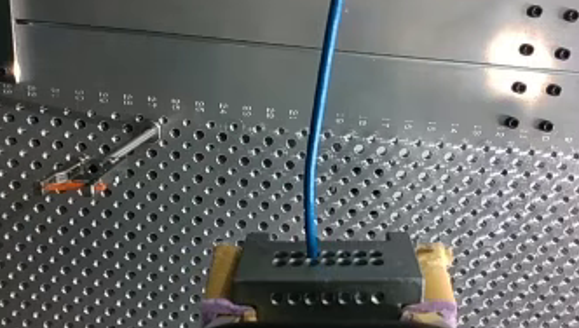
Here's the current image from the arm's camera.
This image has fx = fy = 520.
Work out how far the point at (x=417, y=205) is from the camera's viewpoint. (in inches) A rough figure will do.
19in, roughly.
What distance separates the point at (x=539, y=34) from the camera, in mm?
Close to 426mm.
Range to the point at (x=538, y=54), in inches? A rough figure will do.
Looks like 17in.
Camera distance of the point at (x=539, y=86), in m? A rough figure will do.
Estimated at 0.44m.
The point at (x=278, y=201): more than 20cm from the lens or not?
yes
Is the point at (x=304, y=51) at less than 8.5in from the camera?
no
